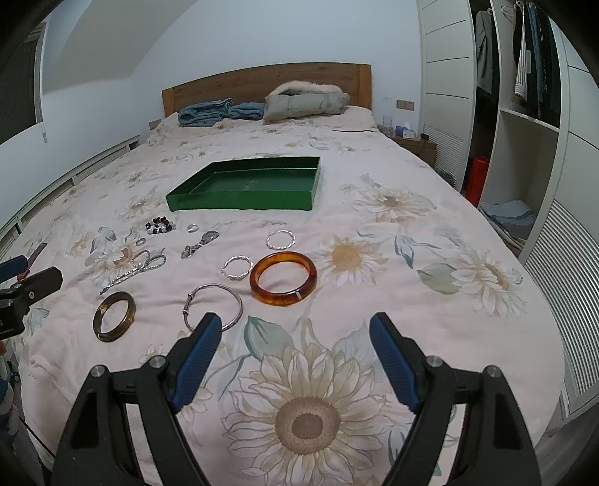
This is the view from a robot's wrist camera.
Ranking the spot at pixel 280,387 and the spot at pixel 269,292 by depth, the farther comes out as the spot at pixel 269,292.
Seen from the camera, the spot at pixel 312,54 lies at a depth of 133.4 centimetres.
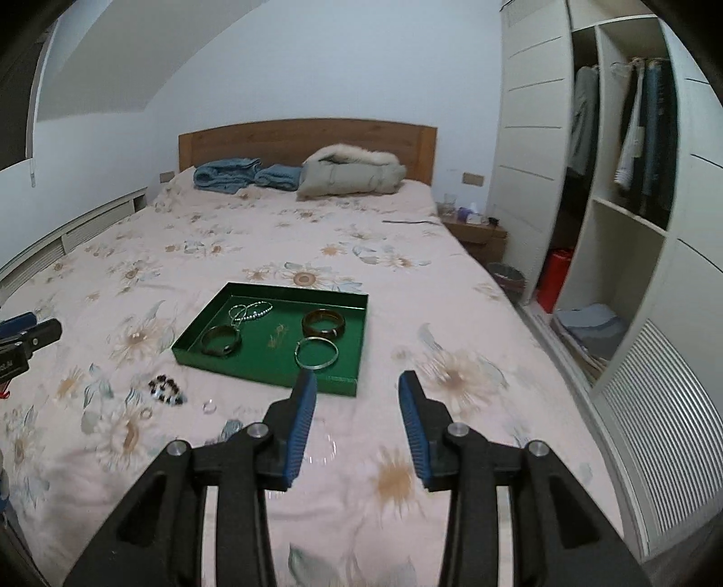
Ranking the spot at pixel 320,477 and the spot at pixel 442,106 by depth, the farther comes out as the spot at pixel 442,106.
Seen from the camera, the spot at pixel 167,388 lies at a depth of 33.2 centimetres.
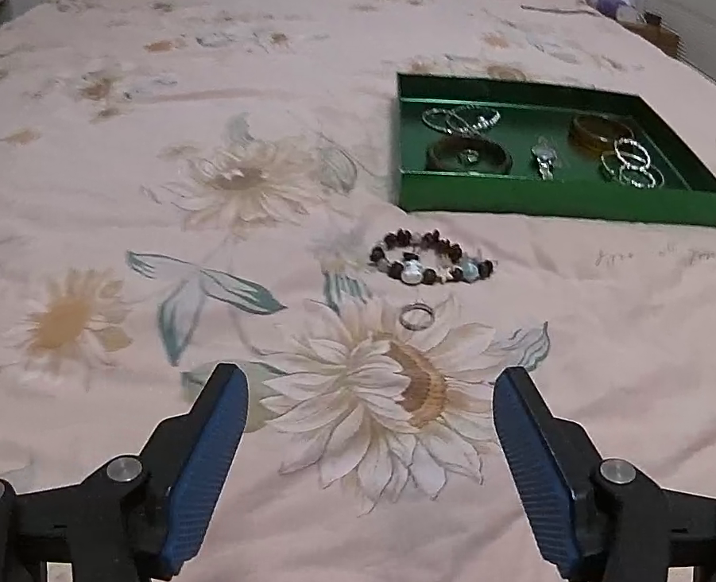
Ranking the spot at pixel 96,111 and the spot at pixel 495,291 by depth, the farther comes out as the spot at pixel 96,111.
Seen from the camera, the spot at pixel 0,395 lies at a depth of 22.4 centimetres.
